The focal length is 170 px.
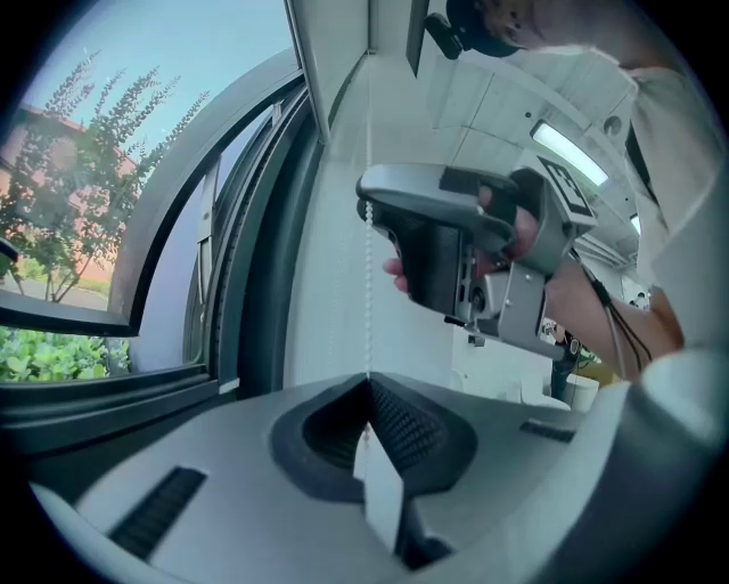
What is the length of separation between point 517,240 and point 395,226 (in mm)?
86

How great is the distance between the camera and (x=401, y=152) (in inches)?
10.89

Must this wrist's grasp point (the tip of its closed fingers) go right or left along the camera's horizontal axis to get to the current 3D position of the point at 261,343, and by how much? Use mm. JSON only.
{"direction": "left", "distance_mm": 135}

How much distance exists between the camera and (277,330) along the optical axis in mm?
199

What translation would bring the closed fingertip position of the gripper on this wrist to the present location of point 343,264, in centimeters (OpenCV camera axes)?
(-3.9, -8.9, 13.0)

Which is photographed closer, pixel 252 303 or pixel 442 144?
pixel 252 303

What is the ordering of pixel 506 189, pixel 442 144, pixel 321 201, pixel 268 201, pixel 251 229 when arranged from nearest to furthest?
pixel 506 189, pixel 251 229, pixel 268 201, pixel 321 201, pixel 442 144

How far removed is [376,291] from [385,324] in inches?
1.80

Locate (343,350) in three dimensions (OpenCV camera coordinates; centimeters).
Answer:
(-2.9, 8.1, 21.8)

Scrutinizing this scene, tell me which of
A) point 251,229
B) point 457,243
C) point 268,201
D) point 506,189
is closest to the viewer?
point 506,189

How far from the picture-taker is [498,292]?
0.285ft

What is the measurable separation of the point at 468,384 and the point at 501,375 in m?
0.494

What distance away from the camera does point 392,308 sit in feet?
0.738

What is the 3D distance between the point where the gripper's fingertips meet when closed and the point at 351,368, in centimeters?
11.8

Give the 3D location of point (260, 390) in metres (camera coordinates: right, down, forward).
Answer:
(-0.129, 0.125, 0.174)

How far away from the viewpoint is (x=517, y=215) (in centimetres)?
8.1

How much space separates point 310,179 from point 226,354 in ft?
0.910

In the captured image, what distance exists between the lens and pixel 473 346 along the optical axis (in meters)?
1.720

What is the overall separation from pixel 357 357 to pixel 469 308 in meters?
0.150

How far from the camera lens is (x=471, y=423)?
46 millimetres

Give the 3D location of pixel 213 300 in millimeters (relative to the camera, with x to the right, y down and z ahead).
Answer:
(-164, 12, 150)

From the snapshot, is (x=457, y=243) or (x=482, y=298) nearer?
(x=482, y=298)

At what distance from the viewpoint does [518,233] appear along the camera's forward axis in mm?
83

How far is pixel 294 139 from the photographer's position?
241mm

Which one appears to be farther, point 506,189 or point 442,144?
point 442,144

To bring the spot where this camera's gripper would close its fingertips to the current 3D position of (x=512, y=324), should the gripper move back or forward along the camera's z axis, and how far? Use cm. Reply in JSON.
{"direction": "back", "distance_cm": 2.9}

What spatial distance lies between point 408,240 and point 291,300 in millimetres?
178
